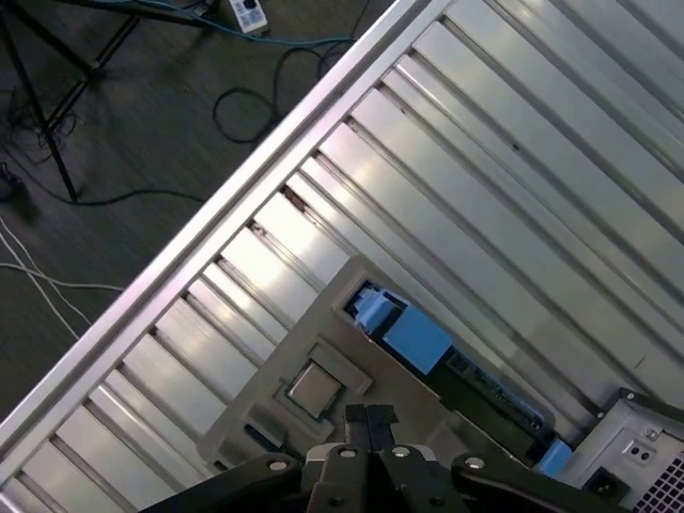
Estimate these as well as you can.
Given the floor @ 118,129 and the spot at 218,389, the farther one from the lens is the floor @ 118,129.
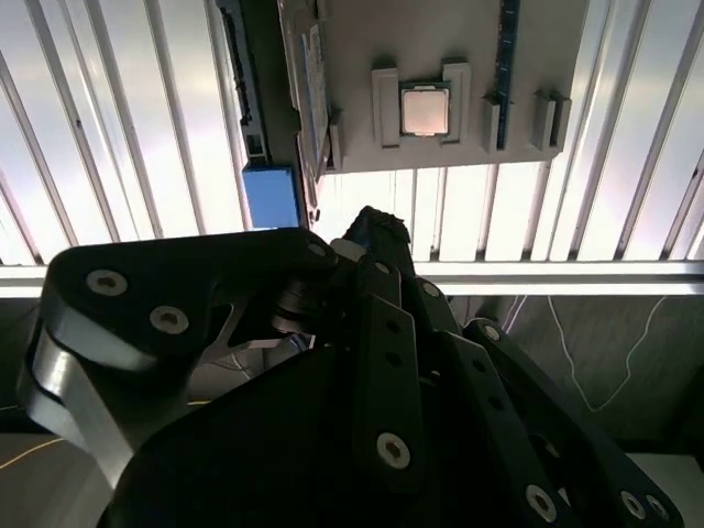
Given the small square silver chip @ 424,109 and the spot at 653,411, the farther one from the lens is the spot at 653,411.
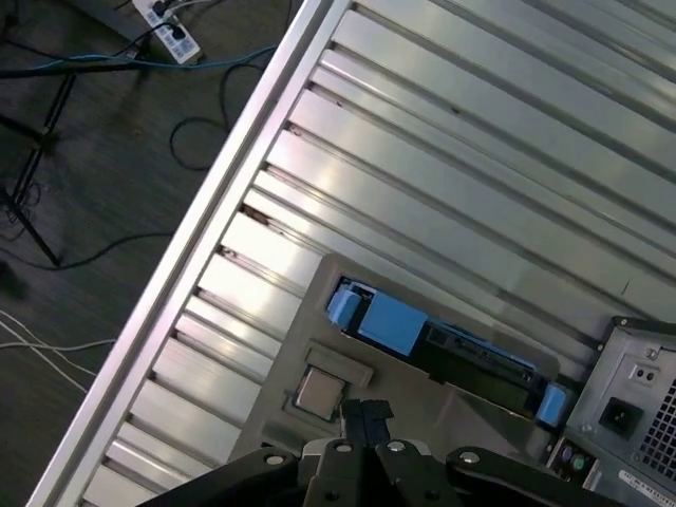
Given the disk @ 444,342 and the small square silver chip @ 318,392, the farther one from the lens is the small square silver chip.
